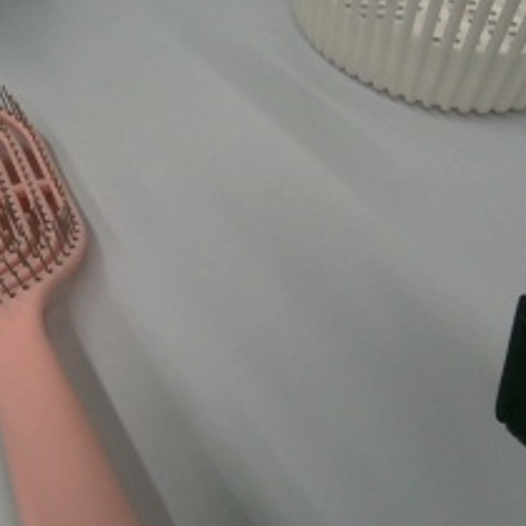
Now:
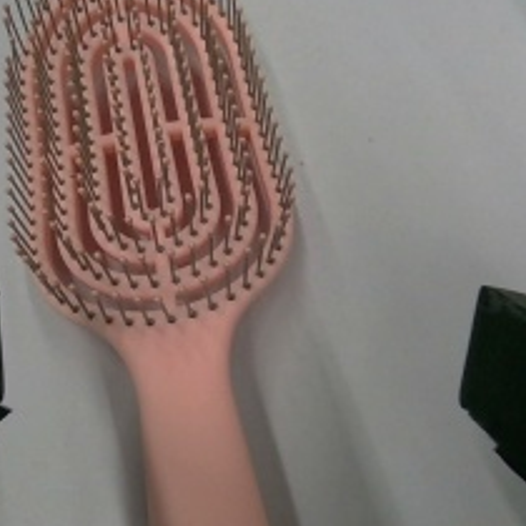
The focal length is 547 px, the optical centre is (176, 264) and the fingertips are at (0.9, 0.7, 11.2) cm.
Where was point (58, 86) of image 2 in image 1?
out of view
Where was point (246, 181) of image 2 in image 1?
[47, 213]
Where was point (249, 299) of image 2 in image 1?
[53, 278]
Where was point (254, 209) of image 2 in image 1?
[54, 227]
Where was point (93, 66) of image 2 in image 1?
out of view
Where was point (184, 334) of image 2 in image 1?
[8, 310]
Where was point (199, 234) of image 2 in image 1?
[15, 251]
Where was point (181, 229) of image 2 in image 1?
[2, 252]
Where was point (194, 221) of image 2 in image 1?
[11, 246]
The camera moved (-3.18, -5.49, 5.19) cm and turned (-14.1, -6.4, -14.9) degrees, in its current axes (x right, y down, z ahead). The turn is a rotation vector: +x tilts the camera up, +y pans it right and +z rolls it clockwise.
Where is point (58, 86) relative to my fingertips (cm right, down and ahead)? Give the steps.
Match in image 1: out of view, so can't triangulate
Depth by eye ≈ 16.1 cm
Right of the camera = (x − centre x) × depth / focal length = (58 − 176) × 16.1 / 547 = -3.5 cm
Down from the camera = (y − centre y) × depth / focal length = (86 − 264) × 16.1 / 547 = -5.2 cm
Offset = (right, down, depth) − fingertips = (-3.5, -5.2, 16.1) − (0.9, 0.7, 11.2) = (-4.4, -5.9, 4.9) cm
Between the fingers? no
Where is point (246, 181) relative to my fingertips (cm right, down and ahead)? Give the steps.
Match in image 1: (47, 213)
Lens distortion: small
Corrected for the turn = (47, 213) rotated by (14.1, 6.4, 14.9) degrees = (140, 49)
Parallax in y = 49 − 181 = -132 px
Pixels from centre = 49 − 264 = -215 px
Depth = (focal length × move down − pixels from centre × move ahead) / parallax = (547 × (-5.49) − (-215) × 5.19) / (-132) = (-3003.03 − (-1115.85)) / (-132) = -1887.18 / (-132) = 14.3 cm
Right of the camera = (x − centre x) × depth / focal length = (246 − 176) × 14.3 / 547 = 1.8 cm
Down from the camera = (y − centre y) × depth / focal length = (181 − 264) × 14.3 / 547 = -2.2 cm
Offset = (right, down, depth) − fingertips = (1.8, -2.2, 14.3) − (0.9, 0.7, 11.2) = (0.9, -2.9, 3.1) cm
Between the fingers? no
